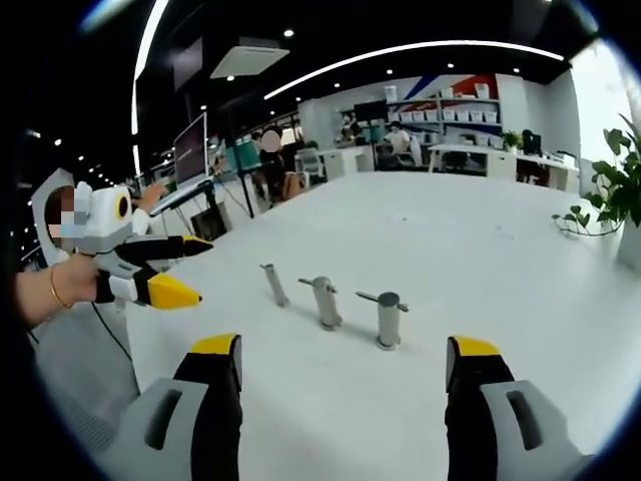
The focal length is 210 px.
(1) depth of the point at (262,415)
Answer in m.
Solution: 0.141
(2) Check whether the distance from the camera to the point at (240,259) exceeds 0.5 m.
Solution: nope
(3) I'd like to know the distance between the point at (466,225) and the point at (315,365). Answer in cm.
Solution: 39.9
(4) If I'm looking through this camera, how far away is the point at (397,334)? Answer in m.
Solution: 0.190
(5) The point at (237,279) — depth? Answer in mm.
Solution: 359
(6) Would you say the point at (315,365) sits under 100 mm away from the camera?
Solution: nope
